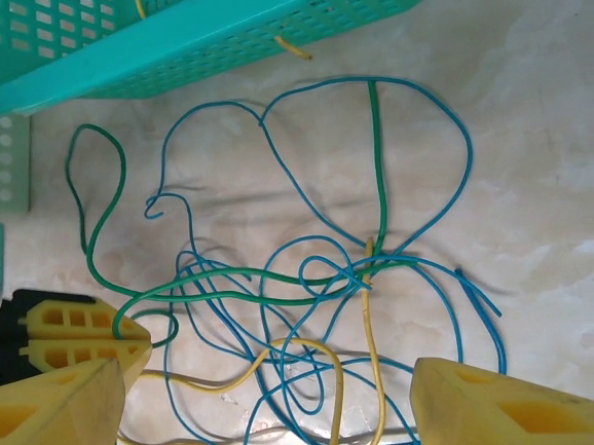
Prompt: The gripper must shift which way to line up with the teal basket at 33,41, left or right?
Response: left

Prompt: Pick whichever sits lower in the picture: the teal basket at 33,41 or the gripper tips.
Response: the gripper tips

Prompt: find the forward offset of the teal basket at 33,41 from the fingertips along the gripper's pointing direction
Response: 18.6 cm

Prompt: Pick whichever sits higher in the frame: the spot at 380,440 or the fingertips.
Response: the fingertips

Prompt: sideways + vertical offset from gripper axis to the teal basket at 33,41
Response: left by 13.4 cm / up by 6.7 cm

